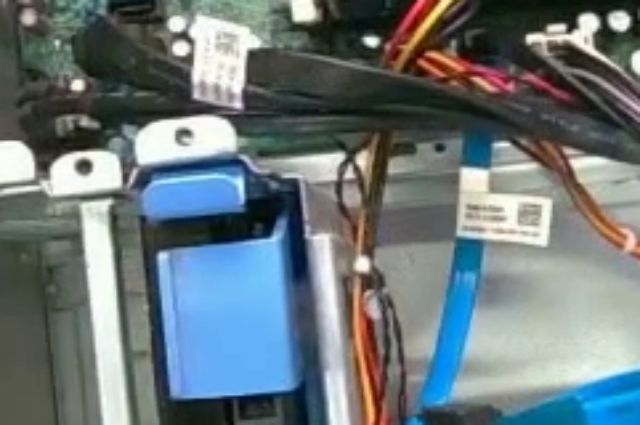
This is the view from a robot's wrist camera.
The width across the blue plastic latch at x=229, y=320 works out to 2.3 centimeters.
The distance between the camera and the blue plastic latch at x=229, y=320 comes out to 18.0 centimeters.
